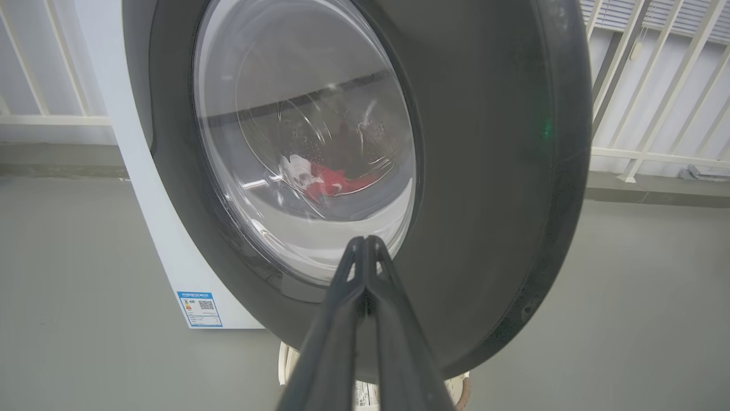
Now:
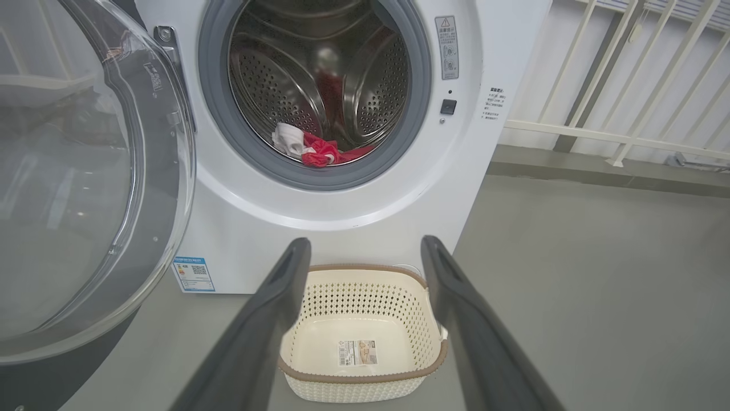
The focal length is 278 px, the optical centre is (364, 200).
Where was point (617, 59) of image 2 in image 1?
[620, 76]
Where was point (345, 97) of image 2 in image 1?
[351, 127]
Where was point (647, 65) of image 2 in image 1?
[650, 81]
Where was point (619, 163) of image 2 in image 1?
[631, 179]
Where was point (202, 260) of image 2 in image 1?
[209, 295]
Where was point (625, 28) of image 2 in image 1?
[625, 47]
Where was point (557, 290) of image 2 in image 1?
[580, 316]
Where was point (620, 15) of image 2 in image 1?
[619, 34]
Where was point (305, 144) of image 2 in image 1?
[313, 174]
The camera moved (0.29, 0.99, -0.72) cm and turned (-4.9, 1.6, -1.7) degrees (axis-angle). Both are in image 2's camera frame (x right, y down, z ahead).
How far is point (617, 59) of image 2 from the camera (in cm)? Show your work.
In image 1: (620, 76)
Lens distortion: too large to triangulate
Depth ≈ 121.2 cm
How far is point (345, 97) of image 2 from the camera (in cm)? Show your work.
In image 1: (351, 127)
Lens distortion: small
Corrected for the turn = (351, 127) rotated by (4.9, -1.6, 1.7) degrees = (345, 100)
Parallax in y = 100 - 97 = 3 px, too small to triangulate
Depth ≈ 70.6 cm
